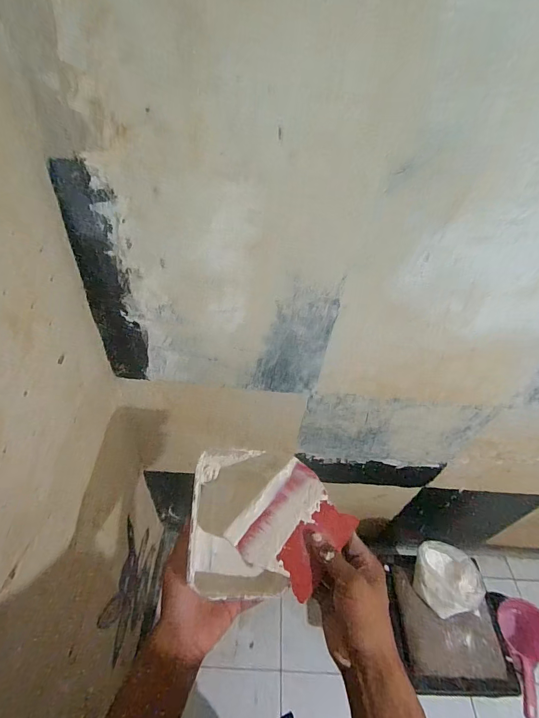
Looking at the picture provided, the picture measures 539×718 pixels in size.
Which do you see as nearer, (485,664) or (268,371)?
(268,371)

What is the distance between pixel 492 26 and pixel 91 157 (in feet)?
1.421

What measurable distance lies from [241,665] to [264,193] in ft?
4.291

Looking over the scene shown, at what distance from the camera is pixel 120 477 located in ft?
2.624

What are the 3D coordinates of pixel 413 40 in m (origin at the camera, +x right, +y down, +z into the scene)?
(0.137, -0.304, 0.340)

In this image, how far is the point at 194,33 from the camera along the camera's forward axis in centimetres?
34.4

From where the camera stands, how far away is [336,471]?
3.185 feet

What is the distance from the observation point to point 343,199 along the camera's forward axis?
45.2 centimetres

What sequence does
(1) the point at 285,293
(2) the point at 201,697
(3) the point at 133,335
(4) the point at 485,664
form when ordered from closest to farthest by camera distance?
(1) the point at 285,293
(3) the point at 133,335
(4) the point at 485,664
(2) the point at 201,697

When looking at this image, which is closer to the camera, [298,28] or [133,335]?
[298,28]

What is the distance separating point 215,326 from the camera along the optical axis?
1.975ft

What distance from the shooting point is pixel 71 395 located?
0.541 meters

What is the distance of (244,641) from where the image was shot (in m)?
1.114

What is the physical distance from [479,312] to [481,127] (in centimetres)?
26.9

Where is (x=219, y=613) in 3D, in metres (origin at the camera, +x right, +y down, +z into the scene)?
(-0.055, 0.283, 0.395)

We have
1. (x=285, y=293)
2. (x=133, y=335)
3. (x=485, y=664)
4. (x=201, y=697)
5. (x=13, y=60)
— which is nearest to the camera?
(x=13, y=60)

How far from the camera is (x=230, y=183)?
44.1cm

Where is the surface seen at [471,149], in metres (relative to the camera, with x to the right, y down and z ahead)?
(0.230, -0.239, 0.406)

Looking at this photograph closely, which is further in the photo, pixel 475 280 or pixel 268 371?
pixel 268 371

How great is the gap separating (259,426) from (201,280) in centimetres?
41.3

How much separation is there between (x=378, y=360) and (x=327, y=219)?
28.9cm

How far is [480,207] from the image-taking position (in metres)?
0.452

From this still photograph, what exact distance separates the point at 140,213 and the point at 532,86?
1.500 feet
